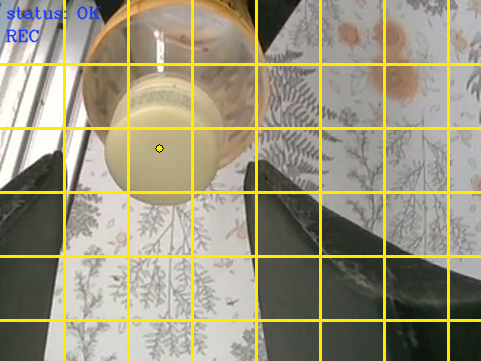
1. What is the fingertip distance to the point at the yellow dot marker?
About 0.009 metres
